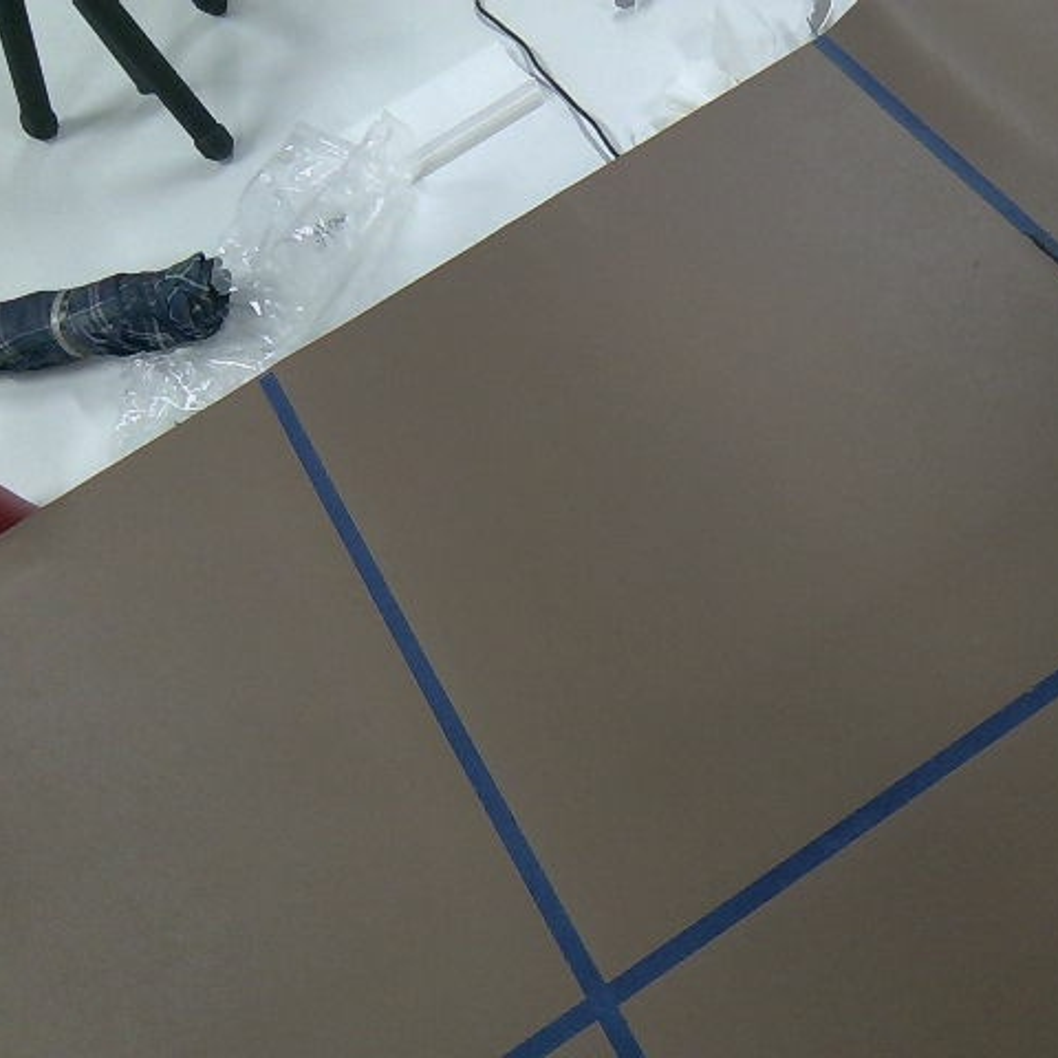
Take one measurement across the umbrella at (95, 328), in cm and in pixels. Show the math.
Physical span ≈ 4.9 cm
Edge pixels: (86, 287), (102, 354)
Span in the image = sqrt((102 - 86)^2 + (354 - 287)^2) = 69 px
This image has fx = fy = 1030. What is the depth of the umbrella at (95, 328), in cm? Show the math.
Depth = focal length * physical span / span in the image = 1030 * 4.9 / 69 = 73.1 cm
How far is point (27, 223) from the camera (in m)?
0.842
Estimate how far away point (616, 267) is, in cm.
60.1
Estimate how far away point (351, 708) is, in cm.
51.7
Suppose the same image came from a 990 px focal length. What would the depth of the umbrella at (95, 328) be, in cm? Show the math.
Depth = focal length * physical span / span in the image = 990 * 4.9 / 69 = 70.3 cm
